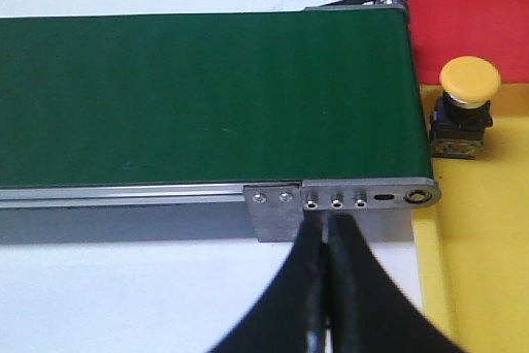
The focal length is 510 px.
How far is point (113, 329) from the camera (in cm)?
31.1
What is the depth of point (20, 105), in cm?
33.2
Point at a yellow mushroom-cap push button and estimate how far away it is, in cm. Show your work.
Pixel: (470, 81)
Edge pixels: (437, 102), (489, 113)
Span in the image = sqrt((489 - 437)^2 + (113 - 102)^2) = 53 px
Actual span ≈ 3.6 cm
Distance from the camera = focal length * actual span / span in the image = 510 * 3.6 / 53 = 34.6 cm
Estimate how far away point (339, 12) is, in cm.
38.0
